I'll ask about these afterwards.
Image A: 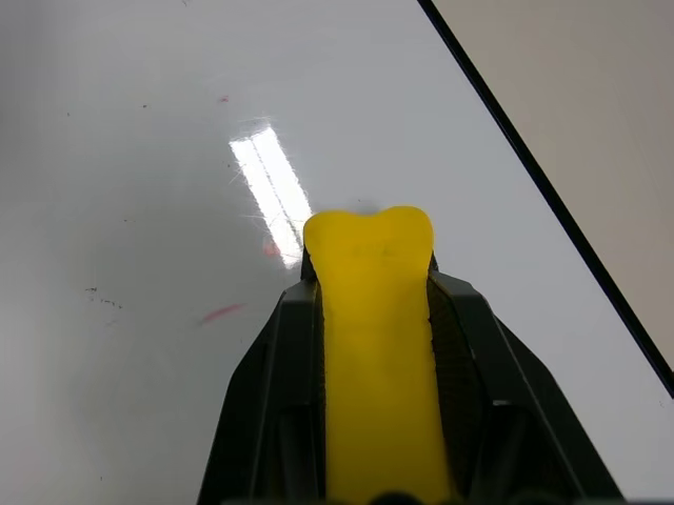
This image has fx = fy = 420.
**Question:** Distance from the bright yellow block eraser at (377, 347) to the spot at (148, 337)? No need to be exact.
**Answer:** 0.06 m.

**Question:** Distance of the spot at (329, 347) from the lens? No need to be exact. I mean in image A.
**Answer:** 0.08 m.

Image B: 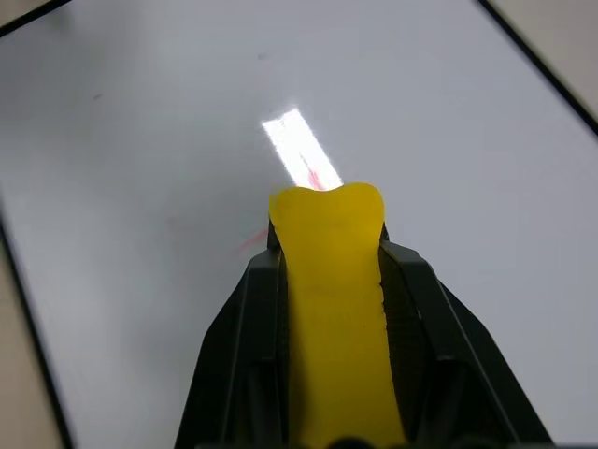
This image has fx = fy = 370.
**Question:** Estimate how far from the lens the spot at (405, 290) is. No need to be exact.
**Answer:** 0.07 m.

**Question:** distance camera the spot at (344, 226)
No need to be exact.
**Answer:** 0.10 m.

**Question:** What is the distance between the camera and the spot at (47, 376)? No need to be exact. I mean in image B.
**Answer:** 0.13 m.

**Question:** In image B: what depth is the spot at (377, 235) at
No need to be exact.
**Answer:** 0.10 m.

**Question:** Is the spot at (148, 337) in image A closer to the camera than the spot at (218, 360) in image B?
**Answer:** No.

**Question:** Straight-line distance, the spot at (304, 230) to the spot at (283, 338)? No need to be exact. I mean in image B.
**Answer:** 0.03 m.

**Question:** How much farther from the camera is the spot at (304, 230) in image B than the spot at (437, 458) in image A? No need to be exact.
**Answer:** 0.02 m.

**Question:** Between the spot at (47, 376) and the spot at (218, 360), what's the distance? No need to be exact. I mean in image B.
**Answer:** 0.11 m.

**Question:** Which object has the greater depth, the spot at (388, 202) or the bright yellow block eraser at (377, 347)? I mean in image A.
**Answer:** The spot at (388, 202).

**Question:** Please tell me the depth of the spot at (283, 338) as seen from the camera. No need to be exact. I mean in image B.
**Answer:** 0.07 m.

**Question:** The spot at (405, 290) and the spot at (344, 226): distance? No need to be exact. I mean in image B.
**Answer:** 0.03 m.

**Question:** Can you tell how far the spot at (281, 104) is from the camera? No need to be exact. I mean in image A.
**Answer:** 0.13 m.

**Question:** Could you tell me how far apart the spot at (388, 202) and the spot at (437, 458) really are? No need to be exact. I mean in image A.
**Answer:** 0.07 m.

